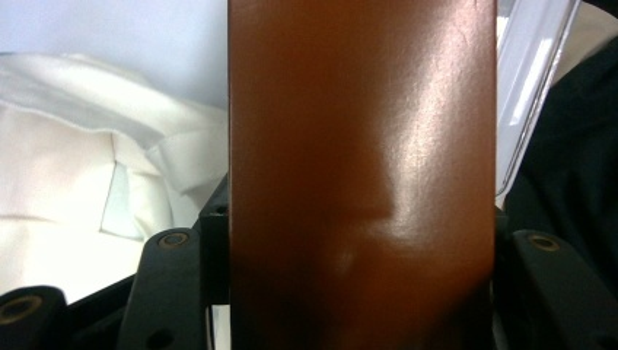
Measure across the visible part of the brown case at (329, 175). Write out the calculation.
Physical size ≈ 5.7 cm
Edge pixels: (231, 175), (494, 175)
Size in the image = 494 − 231 = 263 px
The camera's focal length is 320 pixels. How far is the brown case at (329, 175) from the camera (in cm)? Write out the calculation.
Distance from the camera = focal length × physical size ÷ size in the image = 320 × 5.7 ÷ 263 = 6.9 cm
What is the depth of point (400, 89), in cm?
6.6
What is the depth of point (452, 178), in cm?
6.7
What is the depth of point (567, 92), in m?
0.307
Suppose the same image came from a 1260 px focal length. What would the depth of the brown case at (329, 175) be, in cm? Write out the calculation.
Distance from the camera = focal length × physical size ÷ size in the image = 1260 × 5.7 ÷ 263 = 27.3 cm
